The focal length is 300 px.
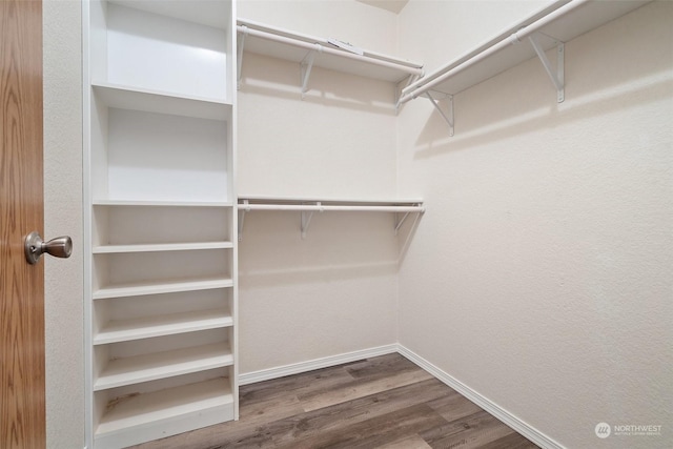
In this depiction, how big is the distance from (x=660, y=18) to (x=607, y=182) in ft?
1.91

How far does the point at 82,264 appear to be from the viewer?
1.33m

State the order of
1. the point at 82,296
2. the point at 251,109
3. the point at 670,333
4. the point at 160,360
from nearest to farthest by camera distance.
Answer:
the point at 670,333 → the point at 82,296 → the point at 160,360 → the point at 251,109

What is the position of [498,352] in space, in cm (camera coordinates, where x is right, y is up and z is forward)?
(89, -70, 164)

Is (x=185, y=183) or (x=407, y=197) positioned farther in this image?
(x=407, y=197)

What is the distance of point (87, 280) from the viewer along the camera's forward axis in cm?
135

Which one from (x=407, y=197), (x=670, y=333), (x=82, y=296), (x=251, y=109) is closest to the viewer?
(x=670, y=333)

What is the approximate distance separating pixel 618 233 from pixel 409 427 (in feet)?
4.30

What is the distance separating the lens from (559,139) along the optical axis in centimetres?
135

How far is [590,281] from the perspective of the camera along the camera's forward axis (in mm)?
1258

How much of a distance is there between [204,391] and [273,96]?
1.86m

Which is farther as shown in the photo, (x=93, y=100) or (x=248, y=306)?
(x=248, y=306)

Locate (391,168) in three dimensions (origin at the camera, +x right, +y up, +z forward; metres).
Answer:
(0.44, 0.45, 2.41)

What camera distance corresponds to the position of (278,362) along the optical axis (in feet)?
6.73

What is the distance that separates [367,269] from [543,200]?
1.26 meters

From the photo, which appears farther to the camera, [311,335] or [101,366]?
[311,335]

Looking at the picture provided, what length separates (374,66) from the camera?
6.82 feet

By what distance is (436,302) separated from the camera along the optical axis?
2.04 metres

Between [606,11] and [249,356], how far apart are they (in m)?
2.45

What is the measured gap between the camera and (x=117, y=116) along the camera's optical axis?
164 centimetres

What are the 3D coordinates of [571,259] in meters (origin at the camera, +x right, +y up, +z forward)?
(1.03, -0.15, 1.32)

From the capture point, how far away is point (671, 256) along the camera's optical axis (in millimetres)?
1046

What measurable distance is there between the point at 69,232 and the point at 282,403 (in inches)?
54.2
